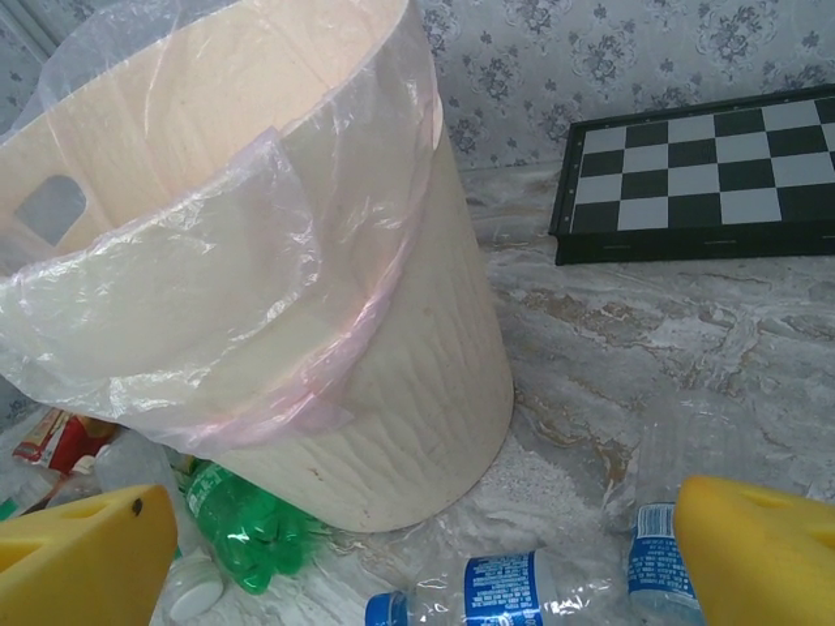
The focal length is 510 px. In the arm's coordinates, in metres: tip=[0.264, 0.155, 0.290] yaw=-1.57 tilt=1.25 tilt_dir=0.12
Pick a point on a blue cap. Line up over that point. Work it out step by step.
Blue cap: pixel (386, 607)
Going straight down, the gripper lands: below the picture
Offset right in the picture ≈ -0.110 m
Offset up in the picture ≈ 0.052 m
Picture right, in the arm's axes = (cos(yaw), sin(yaw)) = (cos(-1.57), sin(-1.57)) = (0.001, -1.000)
Picture up, in the arm's axes = (-sin(yaw), cos(yaw)) = (1.000, 0.001)
Move = offset right × picture right + offset up × picture up = -0.110 × (0.001, -1.000) + 0.052 × (1.000, 0.001) = (0.052, 0.110) m
Target = tip + move = (0.264, 0.155) + (0.052, 0.110) = (0.316, 0.265) m
Distance to move = √(0.052² + 0.110²) = 0.122 m
Lined up before the move (within 0.02 m)? 0.122 ≥ 0.02, so no
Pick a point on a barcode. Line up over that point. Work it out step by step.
Barcode: pixel (654, 515)
Going straight down, the gripper lands: below the picture
Offset right in the picture ≈ 0.054 m
Offset up in the picture ≈ 0.076 m
Picture right, in the arm's axes = (cos(yaw), sin(yaw)) = (cos(-1.57), sin(-1.57)) = (0.001, -1.000)
Picture up, in the arm's axes = (-sin(yaw), cos(yaw)) = (1.000, 0.001)
Move = offset right × picture right + offset up × picture up = 0.054 × (0.001, -1.000) + 0.076 × (1.000, 0.001) = (0.076, -0.054) m
Target = tip + move = (0.264, 0.155) + (0.076, -0.054) = (0.340, 0.101) m
Distance to move = √(0.076² + (-0.054)²) = 0.093 m
Lined up before the move (within 0.02 m)? 0.093 ≥ 0.02, so no
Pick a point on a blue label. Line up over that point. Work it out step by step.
Blue label: pixel (500, 583)
Going straight down, the gripper lands: below the picture
Offset right in the picture ≈ -0.035 m
Offset up in the picture ≈ 0.052 m
Picture right, in the arm's axes = (cos(yaw), sin(yaw)) = (cos(-1.57), sin(-1.57)) = (0.001, -1.000)
Picture up, in the arm's axes = (-sin(yaw), cos(yaw)) = (1.000, 0.001)
Move = offset right × picture right + offset up × picture up = -0.035 × (0.001, -1.000) + 0.052 × (1.000, 0.001) = (0.052, 0.035) m
Target = tip + move = (0.264, 0.155) + (0.052, 0.035) = (0.316, 0.190) m
Distance to move = √(0.052² + 0.035²) = 0.063 m
Lined up before the move (within 0.02 m)? 0.063 ≥ 0.02, so no
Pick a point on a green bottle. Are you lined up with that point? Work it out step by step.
Green bottle: pixel (262, 537)
Going straight down, the gripper lands: below the picture
Offset right in the picture ≈ -0.195 m
Offset up in the picture ≈ 0.098 m
Picture right, in the arm's axes = (cos(yaw), sin(yaw)) = (cos(-1.57), sin(-1.57)) = (0.001, -1.000)
Picture up, in the arm's axes = (-sin(yaw), cos(yaw)) = (1.000, 0.001)
Move = offset right × picture right + offset up × picture up = -0.195 × (0.001, -1.000) + 0.098 × (1.000, 0.001) = (0.098, 0.195) m
Target = tip + move = (0.264, 0.155) + (0.098, 0.195) = (0.362, 0.350) m
Distance to move = √(0.098² + 0.195²) = 0.218 m
Lined up (within 0.02 m)? 0.218 ≥ 0.02, so no
